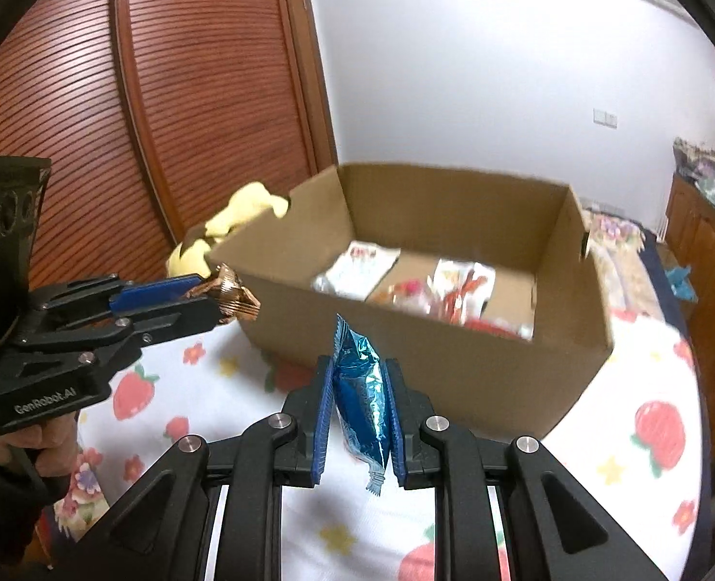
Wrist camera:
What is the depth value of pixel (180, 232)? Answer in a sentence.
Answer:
Pixel (180, 232) appears at a camera distance of 78.9 centimeters.
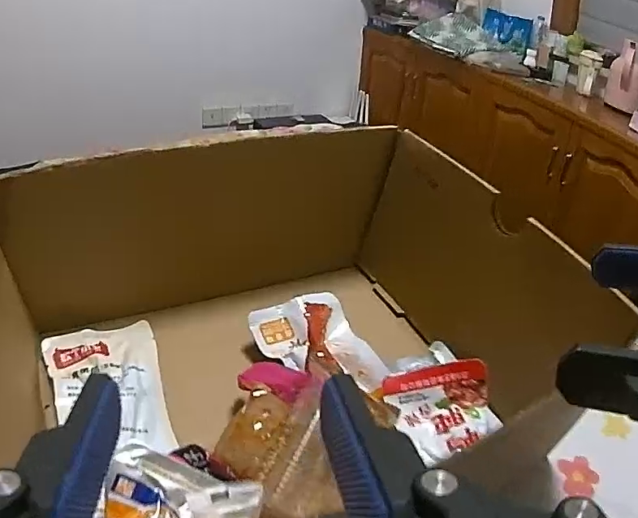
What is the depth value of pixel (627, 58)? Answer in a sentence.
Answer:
Pixel (627, 58) appears at a camera distance of 129.8 centimeters.
